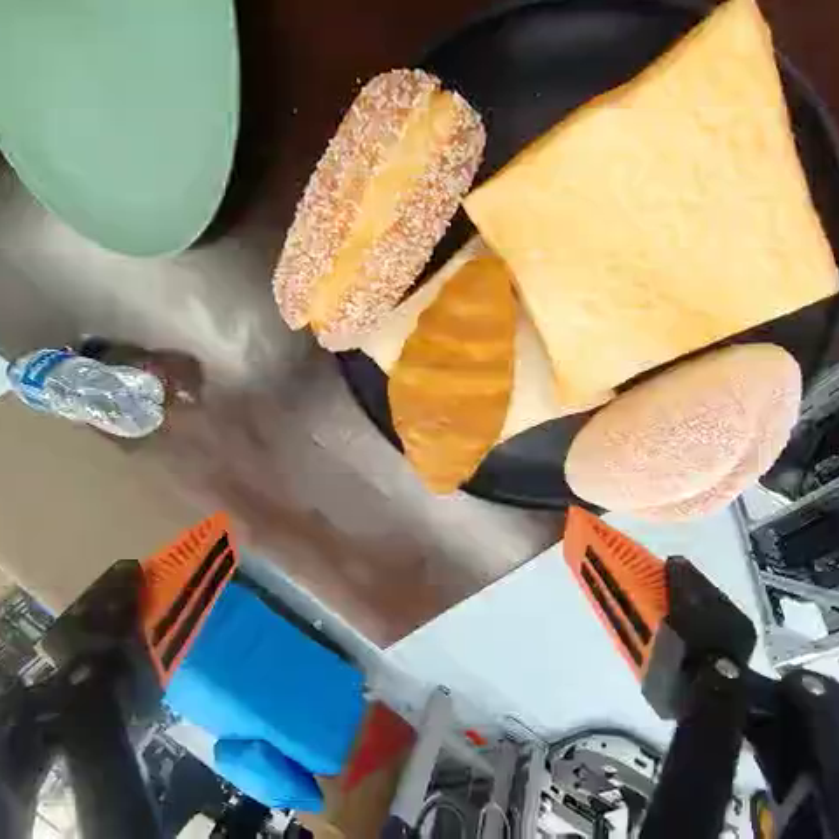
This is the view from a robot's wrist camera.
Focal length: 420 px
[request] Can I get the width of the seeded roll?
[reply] About 58 millimeters.
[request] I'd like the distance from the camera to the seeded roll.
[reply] About 173 millimeters.
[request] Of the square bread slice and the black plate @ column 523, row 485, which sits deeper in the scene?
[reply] The black plate.
